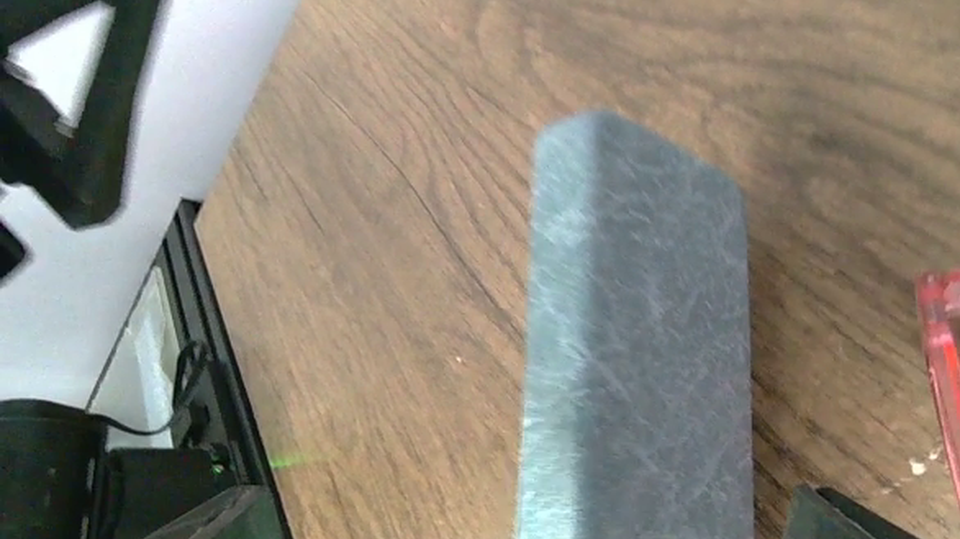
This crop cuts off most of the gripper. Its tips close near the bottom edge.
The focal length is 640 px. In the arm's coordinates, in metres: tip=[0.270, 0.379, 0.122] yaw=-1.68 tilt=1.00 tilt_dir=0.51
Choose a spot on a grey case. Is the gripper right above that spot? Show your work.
Grey case: pixel (634, 507)
Spot straight below the gripper: (742, 519)
Gap right in the picture ≈ -0.006 m
Gap up in the picture ≈ 0.002 m
Picture right, in the arm's axes = (cos(yaw), sin(yaw)) = (cos(-1.68), sin(-1.68)) = (-0.109, -0.994)
Picture up, in the arm's axes = (-sin(yaw), cos(yaw)) = (0.994, -0.109)
Move = gap right × picture right + gap up × picture up = -0.006 × (-0.109, -0.994) + 0.002 × (0.994, -0.109) = (0.003, 0.006) m
New position = tip + move = (0.270, 0.379) + (0.003, 0.006) = (0.273, 0.385) m
Distance to move = √(0.003² + 0.006²) = 0.007 m
Lined up (within 0.02 m)? 0.007 < 0.02, so yes
